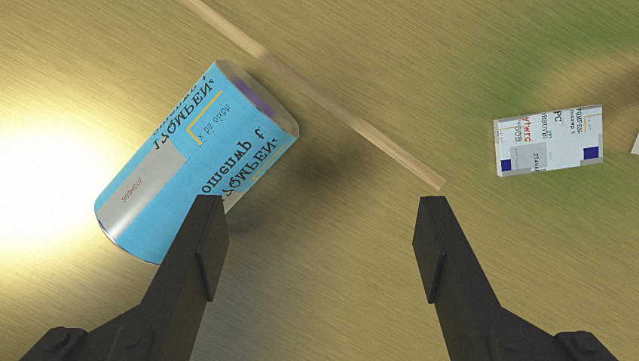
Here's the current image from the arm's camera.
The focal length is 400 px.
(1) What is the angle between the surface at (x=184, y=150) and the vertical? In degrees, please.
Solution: approx. 79°
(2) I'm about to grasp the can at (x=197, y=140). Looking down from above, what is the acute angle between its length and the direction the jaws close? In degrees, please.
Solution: approx. 46°
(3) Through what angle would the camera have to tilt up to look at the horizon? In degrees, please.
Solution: approx. 78°
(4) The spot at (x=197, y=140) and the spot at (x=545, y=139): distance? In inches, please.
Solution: approx. 8.7 in
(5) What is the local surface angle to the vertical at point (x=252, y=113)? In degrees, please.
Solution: approx. 78°
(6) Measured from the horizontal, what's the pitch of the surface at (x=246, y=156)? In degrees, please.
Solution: approx. 36°
